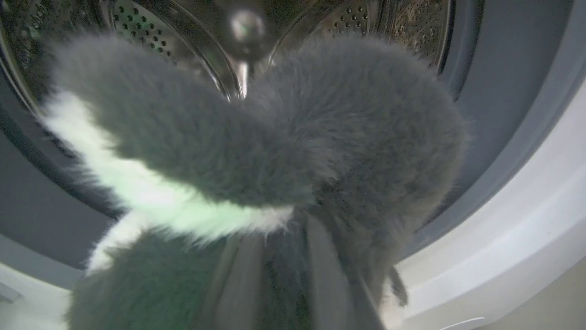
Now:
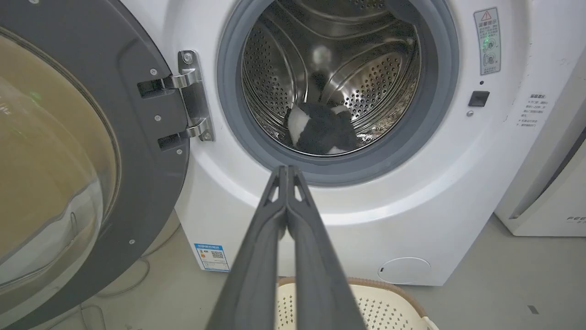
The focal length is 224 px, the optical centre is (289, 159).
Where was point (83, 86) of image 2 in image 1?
out of view
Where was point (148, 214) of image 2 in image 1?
out of view
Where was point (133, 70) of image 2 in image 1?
out of view
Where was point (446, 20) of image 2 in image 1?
out of view
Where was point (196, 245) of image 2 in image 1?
out of view
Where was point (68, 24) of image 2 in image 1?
out of view
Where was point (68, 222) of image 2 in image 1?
out of view
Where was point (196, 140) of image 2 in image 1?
out of view
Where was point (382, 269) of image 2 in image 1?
out of view
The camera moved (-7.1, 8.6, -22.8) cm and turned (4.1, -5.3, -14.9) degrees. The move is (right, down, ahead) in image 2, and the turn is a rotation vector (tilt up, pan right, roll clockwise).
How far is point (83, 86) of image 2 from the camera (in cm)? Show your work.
In image 1: out of view, so can't triangulate
Depth by eye ≈ 22.8 cm
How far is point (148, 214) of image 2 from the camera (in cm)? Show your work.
In image 1: out of view, so can't triangulate
Depth by eye ≈ 33.1 cm
